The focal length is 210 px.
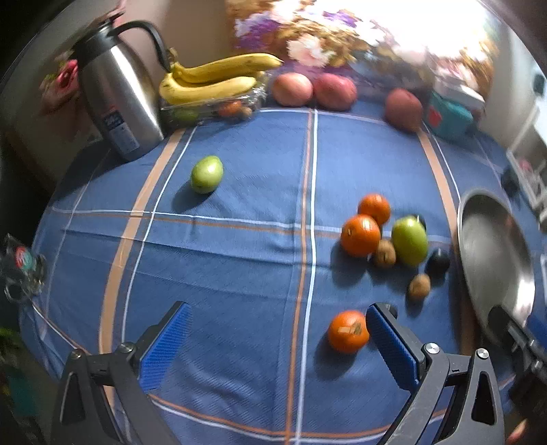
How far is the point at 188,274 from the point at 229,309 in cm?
5.9

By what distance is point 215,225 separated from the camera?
0.23 metres

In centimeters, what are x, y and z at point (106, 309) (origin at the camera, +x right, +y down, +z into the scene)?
(-21.5, 8.6, 18.9)

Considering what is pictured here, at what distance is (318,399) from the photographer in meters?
0.15

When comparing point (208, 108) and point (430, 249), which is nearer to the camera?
point (430, 249)

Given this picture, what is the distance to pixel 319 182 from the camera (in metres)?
0.25

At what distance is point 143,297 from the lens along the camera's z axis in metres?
0.20

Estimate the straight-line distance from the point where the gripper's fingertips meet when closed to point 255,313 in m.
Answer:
0.07

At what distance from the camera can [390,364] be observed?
0.07 m

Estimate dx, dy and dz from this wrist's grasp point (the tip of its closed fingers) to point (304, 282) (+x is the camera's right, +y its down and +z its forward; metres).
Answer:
(0.026, 0.005, 0.067)

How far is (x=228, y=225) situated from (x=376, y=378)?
0.22m

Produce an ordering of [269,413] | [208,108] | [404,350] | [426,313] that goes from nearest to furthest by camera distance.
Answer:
[404,350], [269,413], [426,313], [208,108]

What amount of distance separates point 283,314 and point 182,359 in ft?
0.37

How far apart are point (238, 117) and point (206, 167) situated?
0.479 feet

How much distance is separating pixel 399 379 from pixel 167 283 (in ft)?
0.72

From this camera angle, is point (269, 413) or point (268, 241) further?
point (268, 241)

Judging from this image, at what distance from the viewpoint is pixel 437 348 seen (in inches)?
2.38

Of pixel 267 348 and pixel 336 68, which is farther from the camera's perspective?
pixel 336 68

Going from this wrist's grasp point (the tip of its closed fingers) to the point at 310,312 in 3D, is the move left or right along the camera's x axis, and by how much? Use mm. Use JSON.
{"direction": "right", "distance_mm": 31}

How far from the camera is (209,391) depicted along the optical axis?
0.511 ft

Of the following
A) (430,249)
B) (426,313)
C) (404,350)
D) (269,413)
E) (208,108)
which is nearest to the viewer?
(404,350)

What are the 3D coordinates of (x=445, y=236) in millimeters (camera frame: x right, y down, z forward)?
(218, -6, 207)

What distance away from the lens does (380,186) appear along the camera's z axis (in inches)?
9.47

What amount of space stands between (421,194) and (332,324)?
0.21 m

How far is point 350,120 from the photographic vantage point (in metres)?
0.30

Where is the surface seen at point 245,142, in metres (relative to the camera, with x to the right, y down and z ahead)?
(-0.046, -0.146, 0.284)

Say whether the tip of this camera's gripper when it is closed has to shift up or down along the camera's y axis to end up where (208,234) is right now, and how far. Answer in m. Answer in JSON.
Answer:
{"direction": "up", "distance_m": 0.041}
